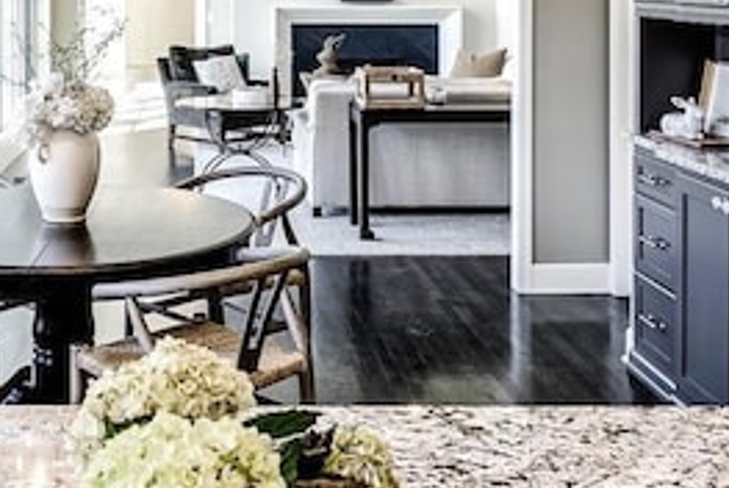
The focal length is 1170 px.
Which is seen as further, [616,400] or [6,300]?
[616,400]

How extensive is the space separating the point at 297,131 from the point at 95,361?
5768 mm

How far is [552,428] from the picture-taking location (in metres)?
1.59

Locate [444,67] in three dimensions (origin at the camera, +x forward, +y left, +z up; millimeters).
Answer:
(12685, -846, 1892)

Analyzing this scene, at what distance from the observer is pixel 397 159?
8073 mm

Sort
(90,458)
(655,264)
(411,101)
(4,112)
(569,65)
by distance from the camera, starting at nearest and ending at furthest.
(90,458) < (655,264) < (569,65) < (411,101) < (4,112)

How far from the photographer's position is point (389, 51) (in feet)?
41.4

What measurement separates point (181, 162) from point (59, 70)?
7506mm

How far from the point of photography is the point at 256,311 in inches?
123

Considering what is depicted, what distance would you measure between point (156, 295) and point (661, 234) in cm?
220

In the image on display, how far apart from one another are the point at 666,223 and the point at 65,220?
2178mm

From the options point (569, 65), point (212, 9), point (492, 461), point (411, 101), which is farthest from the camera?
point (212, 9)

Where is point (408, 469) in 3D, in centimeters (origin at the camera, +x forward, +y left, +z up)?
(143, -5, -26)

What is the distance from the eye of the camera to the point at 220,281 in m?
3.05

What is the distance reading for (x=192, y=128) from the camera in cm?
1125

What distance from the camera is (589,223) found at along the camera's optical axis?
20.8ft

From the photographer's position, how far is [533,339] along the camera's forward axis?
17.9ft

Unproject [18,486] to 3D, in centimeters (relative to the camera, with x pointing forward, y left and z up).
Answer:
(133, 40, -28)

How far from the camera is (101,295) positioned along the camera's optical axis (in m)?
2.92

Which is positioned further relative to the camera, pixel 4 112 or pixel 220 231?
pixel 4 112

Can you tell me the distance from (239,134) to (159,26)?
470 cm

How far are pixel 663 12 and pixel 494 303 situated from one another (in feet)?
6.58

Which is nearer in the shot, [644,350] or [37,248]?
[37,248]
